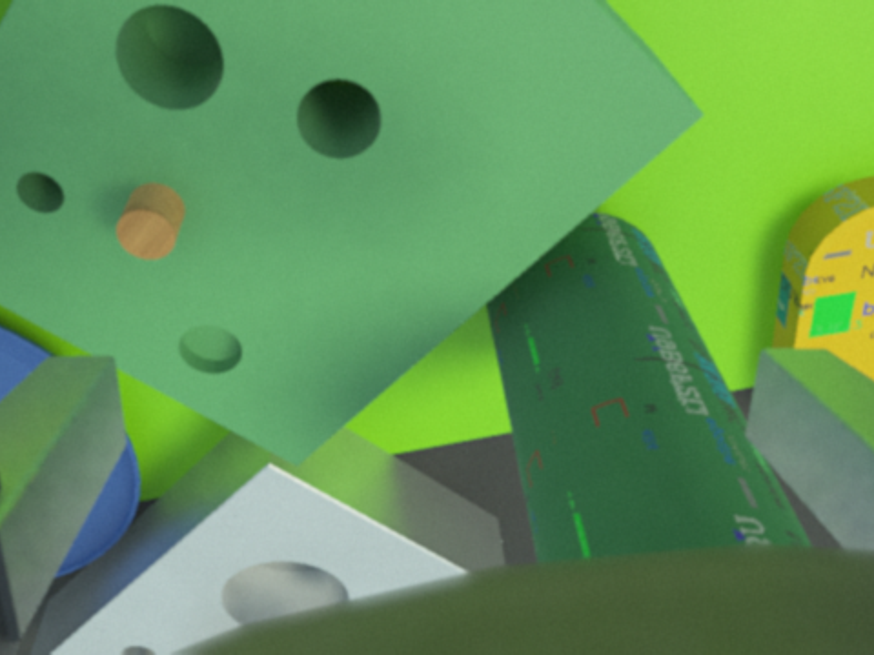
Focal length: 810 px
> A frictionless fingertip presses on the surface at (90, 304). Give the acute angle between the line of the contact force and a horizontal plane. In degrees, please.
90
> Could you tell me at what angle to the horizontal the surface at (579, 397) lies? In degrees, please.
90
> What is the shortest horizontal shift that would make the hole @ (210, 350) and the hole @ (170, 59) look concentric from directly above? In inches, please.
3
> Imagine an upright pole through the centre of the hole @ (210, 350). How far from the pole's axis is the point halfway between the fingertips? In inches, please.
3
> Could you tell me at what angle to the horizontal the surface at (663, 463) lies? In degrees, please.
90
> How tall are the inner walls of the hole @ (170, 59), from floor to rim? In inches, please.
1
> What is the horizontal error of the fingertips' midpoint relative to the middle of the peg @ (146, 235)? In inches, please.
2
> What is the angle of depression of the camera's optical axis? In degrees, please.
52
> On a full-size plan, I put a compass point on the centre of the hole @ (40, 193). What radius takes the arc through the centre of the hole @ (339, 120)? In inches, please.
3
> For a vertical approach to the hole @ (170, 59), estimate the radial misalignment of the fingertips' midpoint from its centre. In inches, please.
2
